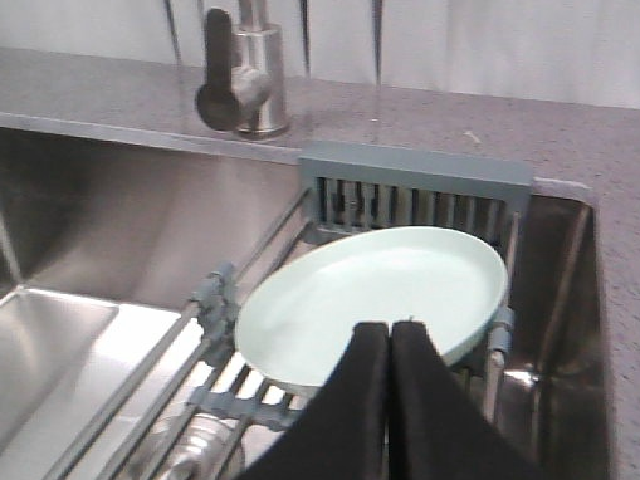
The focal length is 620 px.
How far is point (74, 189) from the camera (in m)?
0.614
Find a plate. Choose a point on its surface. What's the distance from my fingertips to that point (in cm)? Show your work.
Where the fingertips would meet: pixel (390, 364), depth ≈ 12.0 cm
Plate: pixel (440, 278), depth ≈ 45.5 cm
Ahead = object depth - fingertip depth = 45.5 - 12.0 = 33.5 cm
Right of the fingertips ≈ 3.7 cm
Down from the fingertips ≈ 2.1 cm
Total distance = sqrt(ahead^2 + right^2 + down^2) = sqrt(33.5^2 + 3.7^2 + 2.1^2) = 33.8 cm
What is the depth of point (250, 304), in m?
0.431
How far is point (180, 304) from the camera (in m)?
0.649
